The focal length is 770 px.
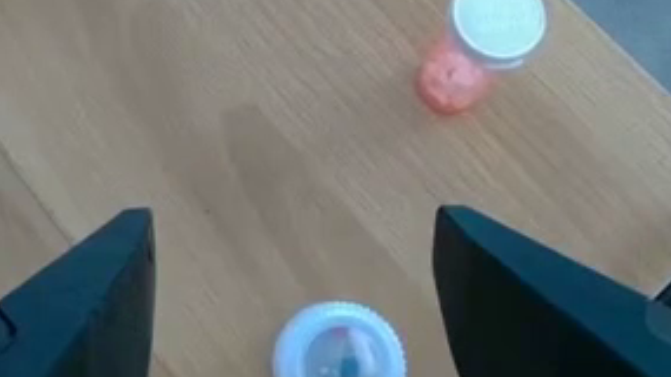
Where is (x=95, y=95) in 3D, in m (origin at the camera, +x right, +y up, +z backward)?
(-0.087, 0.033, -0.265)

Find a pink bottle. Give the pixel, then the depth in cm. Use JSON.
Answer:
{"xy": [479, 38], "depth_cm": 21.7}

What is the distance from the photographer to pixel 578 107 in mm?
284

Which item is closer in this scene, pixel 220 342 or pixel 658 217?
pixel 220 342

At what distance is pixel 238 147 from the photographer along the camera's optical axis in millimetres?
268

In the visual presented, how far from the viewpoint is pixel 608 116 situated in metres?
0.285

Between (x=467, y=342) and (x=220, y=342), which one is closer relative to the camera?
(x=467, y=342)

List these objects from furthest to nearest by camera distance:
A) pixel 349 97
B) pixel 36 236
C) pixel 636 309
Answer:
pixel 36 236, pixel 349 97, pixel 636 309

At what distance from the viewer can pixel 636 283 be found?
0.897 ft

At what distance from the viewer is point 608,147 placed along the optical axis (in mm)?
282

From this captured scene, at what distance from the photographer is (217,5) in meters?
0.277

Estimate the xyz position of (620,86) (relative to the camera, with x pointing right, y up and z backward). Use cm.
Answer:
(10.1, 3.8, -28.7)

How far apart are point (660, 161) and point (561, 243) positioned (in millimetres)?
48

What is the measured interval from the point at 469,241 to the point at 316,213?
0.560ft

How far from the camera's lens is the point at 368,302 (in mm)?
263

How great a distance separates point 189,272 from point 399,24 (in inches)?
4.63

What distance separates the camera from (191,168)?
10.42 inches

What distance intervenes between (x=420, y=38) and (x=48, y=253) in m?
0.236

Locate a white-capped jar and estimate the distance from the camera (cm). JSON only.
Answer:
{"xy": [342, 366], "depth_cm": 20.0}
